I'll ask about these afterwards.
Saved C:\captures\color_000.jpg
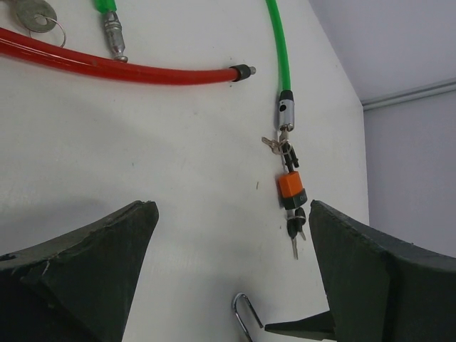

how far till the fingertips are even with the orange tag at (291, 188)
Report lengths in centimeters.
~12.8 centimeters.
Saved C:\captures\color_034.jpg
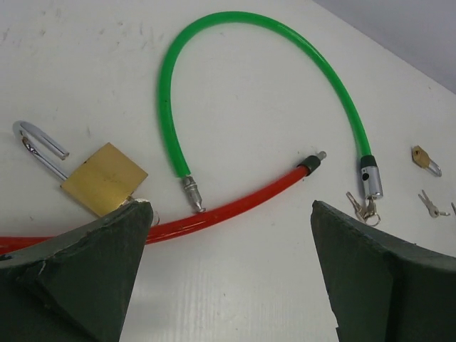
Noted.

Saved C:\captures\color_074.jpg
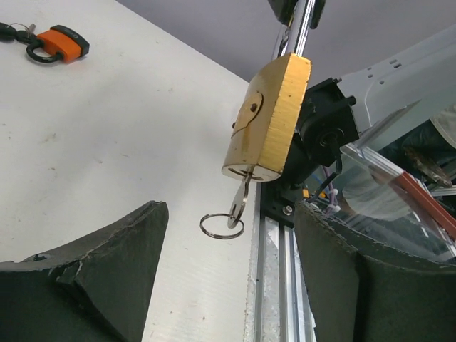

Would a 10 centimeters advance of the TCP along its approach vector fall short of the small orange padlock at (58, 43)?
Yes.
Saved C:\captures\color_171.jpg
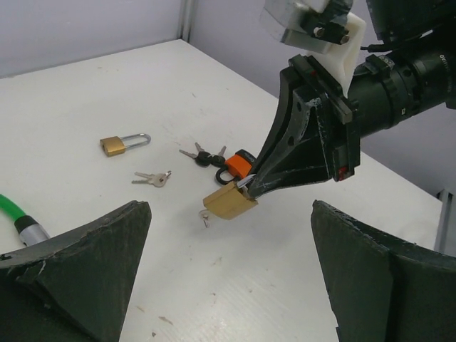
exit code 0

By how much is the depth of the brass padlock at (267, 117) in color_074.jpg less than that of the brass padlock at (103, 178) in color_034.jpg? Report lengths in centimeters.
11.0 centimeters.
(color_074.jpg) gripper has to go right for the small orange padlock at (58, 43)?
No.
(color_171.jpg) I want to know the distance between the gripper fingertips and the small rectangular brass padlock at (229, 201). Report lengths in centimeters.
~13.4 centimeters.
